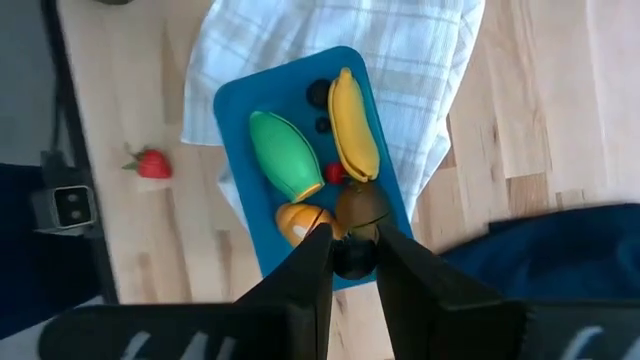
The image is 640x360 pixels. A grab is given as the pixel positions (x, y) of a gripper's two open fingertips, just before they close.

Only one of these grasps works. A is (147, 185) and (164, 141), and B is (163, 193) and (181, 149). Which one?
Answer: A

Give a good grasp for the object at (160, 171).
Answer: [[156, 141], [160, 187]]

